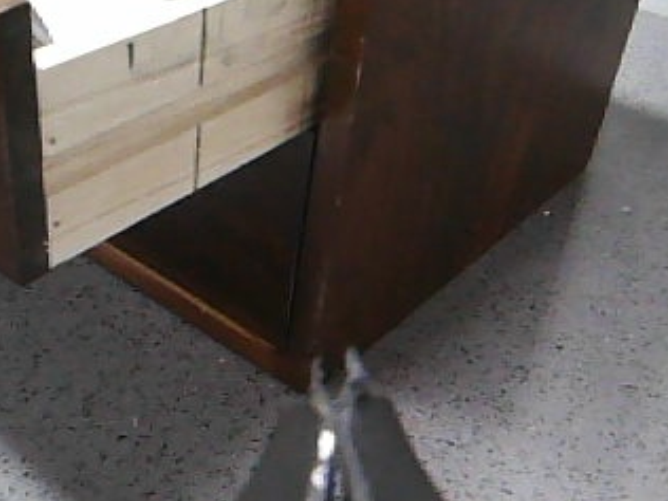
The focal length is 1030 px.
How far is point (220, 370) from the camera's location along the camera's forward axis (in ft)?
1.38

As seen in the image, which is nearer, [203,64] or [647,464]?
[203,64]

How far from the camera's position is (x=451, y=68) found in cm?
37.8

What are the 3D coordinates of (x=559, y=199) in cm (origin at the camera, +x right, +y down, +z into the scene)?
(12.1, -2.7, 55.7)

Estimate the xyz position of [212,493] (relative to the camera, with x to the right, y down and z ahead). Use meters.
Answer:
(-0.043, 0.085, 0.371)

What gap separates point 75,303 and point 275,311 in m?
0.10

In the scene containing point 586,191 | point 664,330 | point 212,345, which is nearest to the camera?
point 212,345

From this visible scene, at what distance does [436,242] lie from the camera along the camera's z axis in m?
0.45

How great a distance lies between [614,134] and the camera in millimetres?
625

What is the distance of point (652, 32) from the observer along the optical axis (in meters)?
0.76

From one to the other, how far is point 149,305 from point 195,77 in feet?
0.58

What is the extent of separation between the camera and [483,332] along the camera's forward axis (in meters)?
0.46

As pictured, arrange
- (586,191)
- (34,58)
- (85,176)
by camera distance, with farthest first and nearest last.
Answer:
(586,191) > (85,176) > (34,58)

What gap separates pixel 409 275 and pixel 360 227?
6.7 cm

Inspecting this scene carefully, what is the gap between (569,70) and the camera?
483mm

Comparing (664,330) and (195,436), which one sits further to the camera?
(664,330)

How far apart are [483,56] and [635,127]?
0.27 meters

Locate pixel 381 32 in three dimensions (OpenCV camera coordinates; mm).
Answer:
(15, -69, 326)

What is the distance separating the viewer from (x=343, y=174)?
1.148 ft

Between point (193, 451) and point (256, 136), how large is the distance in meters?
0.13

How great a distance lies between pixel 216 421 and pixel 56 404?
0.199ft

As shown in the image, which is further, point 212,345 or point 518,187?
point 518,187

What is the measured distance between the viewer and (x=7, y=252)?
27.0 cm
